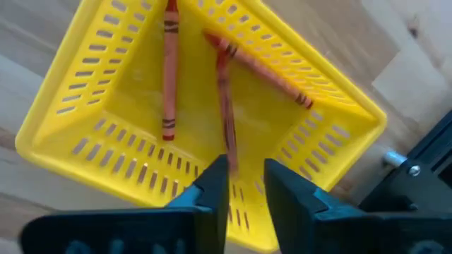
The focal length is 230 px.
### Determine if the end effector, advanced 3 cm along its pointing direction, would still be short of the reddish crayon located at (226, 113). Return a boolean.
true

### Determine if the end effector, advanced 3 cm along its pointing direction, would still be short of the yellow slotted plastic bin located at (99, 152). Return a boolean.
false

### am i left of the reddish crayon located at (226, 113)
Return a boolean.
false

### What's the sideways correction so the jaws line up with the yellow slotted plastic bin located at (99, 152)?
left 8.3 cm

